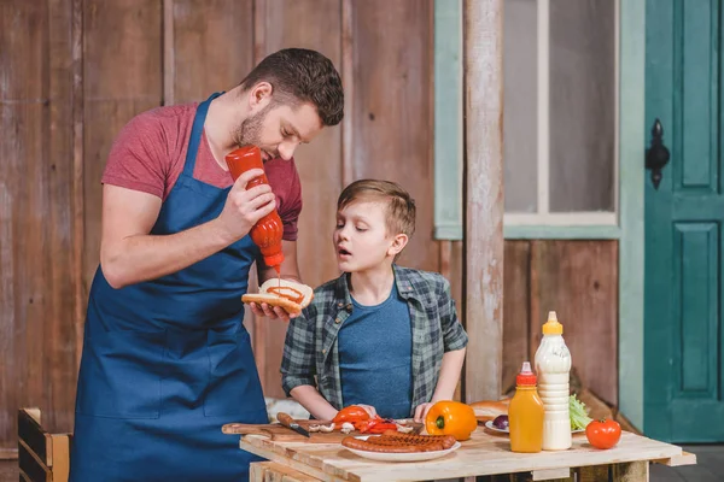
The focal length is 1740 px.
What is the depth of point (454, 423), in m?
4.350
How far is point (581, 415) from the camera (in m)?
4.578
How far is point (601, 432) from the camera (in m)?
4.216
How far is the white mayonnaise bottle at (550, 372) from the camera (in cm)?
422.5
